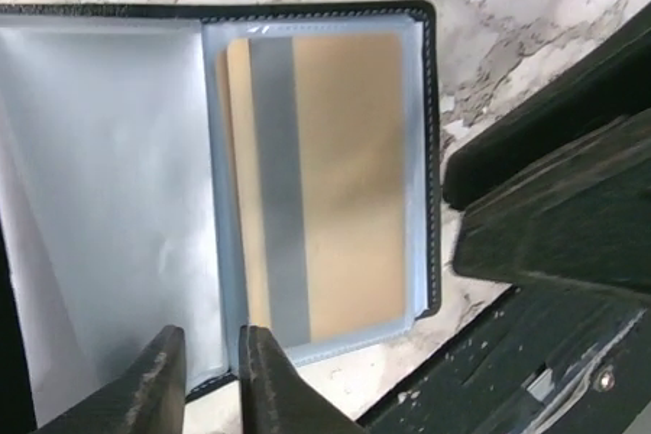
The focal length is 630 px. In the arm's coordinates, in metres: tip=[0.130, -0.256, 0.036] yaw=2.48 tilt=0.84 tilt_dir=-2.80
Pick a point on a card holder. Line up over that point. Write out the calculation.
Card holder: pixel (207, 143)
Where the gripper would land: (166, 312)
Offset right in the image ~ 0.006 m
Offset up in the image ~ 0.046 m
Image right, in the arm's axes = (cos(yaw), sin(yaw)) = (cos(2.48), sin(2.48)) = (-0.789, 0.614)
Image up, in the arm's axes = (-sin(yaw), cos(yaw)) = (-0.614, -0.789)
Move = offset right * image right + offset up * image up = 0.006 * (-0.789, 0.614) + 0.046 * (-0.614, -0.789) = (-0.033, -0.033) m
Target = tip + move = (0.130, -0.256) + (-0.033, -0.033) = (0.097, -0.289) m
Length of the move = sqrt((-0.033)**2 + (-0.033)**2) = 0.047 m
Already lined up (within 0.02 m)? 0.047 >= 0.02, so no
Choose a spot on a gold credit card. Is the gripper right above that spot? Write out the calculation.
Gold credit card: pixel (310, 87)
Where the gripper would land: (166, 312)
Offset right in the image ~ 0.036 m
Offset up in the image ~ 0.061 m
Image right, in the arm's axes = (cos(yaw), sin(yaw)) = (cos(2.48), sin(2.48)) = (-0.789, 0.614)
Image up, in the arm's axes = (-sin(yaw), cos(yaw)) = (-0.614, -0.789)
Move = offset right * image right + offset up * image up = 0.036 * (-0.789, 0.614) + 0.061 * (-0.614, -0.789) = (-0.066, -0.026) m
Target = tip + move = (0.130, -0.256) + (-0.066, -0.026) = (0.064, -0.282) m
Length of the move = sqrt((-0.066)**2 + (-0.026)**2) = 0.071 m
Lined up (within 0.02 m)? 0.071 >= 0.02, so no
